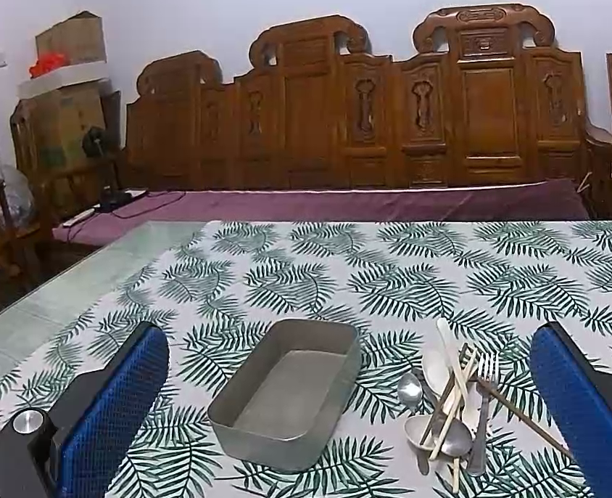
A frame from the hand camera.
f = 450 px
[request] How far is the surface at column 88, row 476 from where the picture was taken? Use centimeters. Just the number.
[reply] 7.7
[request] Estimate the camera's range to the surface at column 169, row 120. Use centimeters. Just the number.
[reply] 204.1
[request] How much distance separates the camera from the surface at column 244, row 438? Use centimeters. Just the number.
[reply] 43.0
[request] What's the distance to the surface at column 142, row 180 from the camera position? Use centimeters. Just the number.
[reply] 217.6
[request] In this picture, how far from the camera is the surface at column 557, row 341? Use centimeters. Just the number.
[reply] 9.8
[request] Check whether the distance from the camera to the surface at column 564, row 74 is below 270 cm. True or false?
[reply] True
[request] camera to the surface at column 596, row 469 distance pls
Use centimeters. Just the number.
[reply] 7.1
